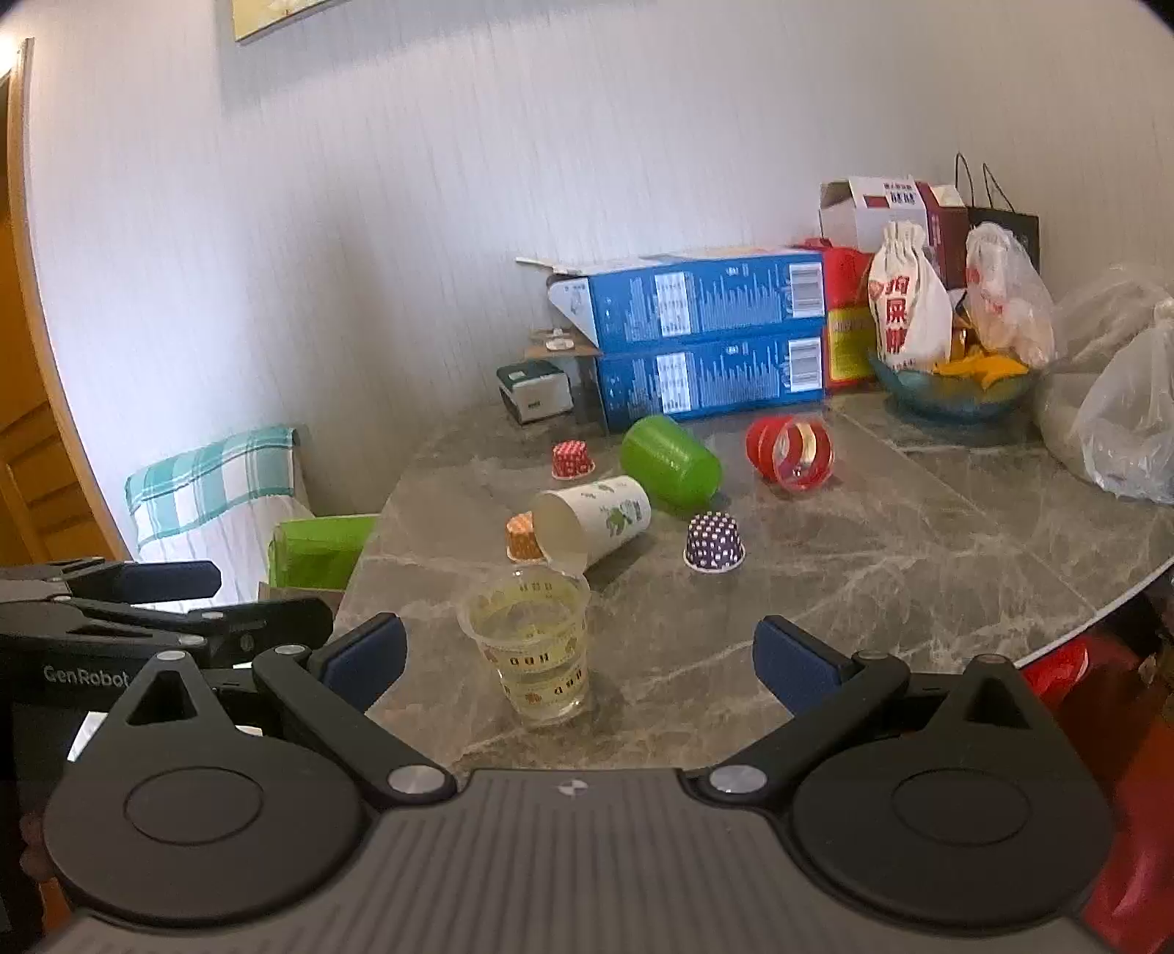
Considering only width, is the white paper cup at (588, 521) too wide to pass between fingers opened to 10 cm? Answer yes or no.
no
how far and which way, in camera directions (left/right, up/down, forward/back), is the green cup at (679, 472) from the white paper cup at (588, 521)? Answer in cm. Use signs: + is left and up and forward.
-8.1, +3.9, +6.5
